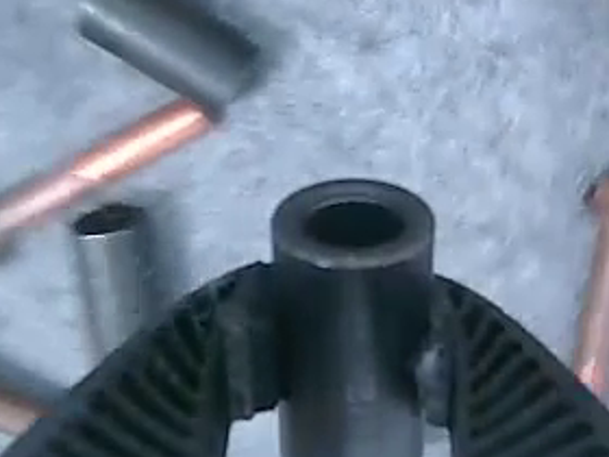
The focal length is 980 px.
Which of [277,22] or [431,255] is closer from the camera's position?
[431,255]

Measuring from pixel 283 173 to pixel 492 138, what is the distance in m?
0.049

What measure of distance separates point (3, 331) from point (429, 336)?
151 mm

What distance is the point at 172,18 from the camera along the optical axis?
199mm

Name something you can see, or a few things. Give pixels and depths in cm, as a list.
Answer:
- black sleeve [346, 262]: 11.5 cm

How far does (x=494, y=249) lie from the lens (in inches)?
9.10

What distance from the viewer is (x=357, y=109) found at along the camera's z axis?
22.0 centimetres

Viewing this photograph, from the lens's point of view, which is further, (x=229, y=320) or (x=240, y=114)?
(x=240, y=114)

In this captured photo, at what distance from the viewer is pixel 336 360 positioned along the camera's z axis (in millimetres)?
121

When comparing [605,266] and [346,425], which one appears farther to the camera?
[605,266]

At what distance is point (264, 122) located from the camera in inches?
8.75

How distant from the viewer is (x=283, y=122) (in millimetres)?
222

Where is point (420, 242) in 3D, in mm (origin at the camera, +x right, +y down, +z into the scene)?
(14, 2, 119)

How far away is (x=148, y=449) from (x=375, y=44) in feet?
0.434

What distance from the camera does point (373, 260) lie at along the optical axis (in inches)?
4.53

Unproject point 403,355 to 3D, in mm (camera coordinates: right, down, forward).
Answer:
(12, 16, 123)

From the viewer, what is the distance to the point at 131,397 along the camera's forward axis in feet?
0.355
